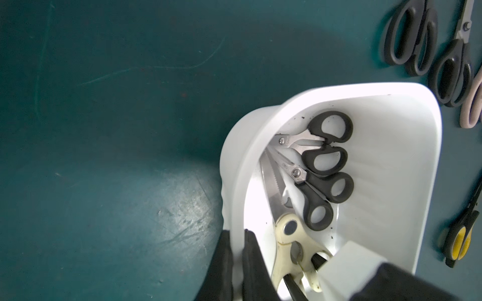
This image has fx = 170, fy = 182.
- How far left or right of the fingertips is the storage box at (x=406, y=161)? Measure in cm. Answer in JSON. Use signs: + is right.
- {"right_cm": 13.5}
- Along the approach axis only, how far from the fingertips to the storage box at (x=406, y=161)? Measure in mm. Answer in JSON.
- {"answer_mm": 53}
